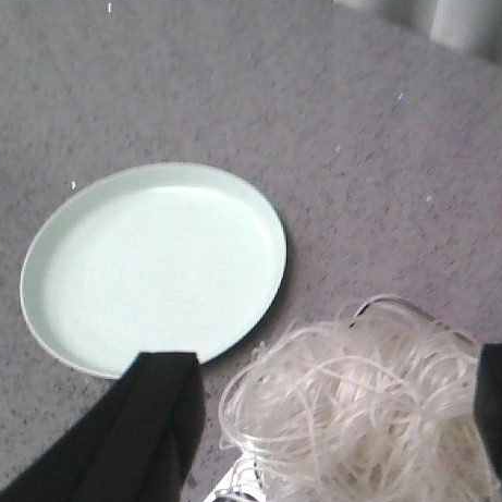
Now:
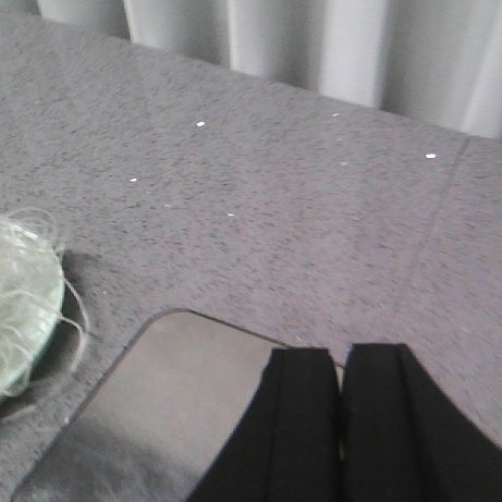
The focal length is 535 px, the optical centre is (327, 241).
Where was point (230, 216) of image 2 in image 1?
[429, 200]
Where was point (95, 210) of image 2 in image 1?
[303, 175]
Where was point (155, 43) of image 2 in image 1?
[356, 1]
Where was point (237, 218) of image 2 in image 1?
[436, 203]
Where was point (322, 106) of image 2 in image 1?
out of view
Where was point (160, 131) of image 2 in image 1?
[362, 99]
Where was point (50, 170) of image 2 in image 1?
[262, 128]
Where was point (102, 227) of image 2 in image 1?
[310, 193]
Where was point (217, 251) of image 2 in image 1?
[415, 235]
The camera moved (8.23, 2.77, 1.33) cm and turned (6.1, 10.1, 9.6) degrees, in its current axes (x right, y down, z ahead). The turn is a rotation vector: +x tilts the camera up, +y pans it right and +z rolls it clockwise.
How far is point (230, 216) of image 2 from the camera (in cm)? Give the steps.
Match in image 1: (429, 200)
Lens distortion: small
Corrected for the turn = (429, 200) rotated by (-6.1, -10.1, -9.6) degrees = (330, 249)
Parallax in x = 330 - 230 = 100 px
Pixels from centre = 330 - 327 = 3 px
Depth = (focal length * move right - pixels from centre * move ahead) / parallax = (535 * 8.23 - 3 * 1.33) / 100 = (4403.05 - 3.99) / 100 = 4399.06 / 100 = 44.0 cm
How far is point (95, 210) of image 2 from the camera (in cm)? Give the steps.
Match in image 1: (303, 175)
Lens distortion: small
Corrected for the turn = (303, 175) rotated by (-6.1, -10.1, -9.6) degrees = (201, 244)
Parallax in x = 201 - 95 = 106 px
Pixels from centre = 201 - 327 = -126 px
Depth = (focal length * move right - pixels from centre * move ahead) / parallax = (535 * 8.23 - (-126) * 1.33) / 106 = (4403.05 - (-167.58)) / 106 = 4570.63 / 106 = 43.1 cm
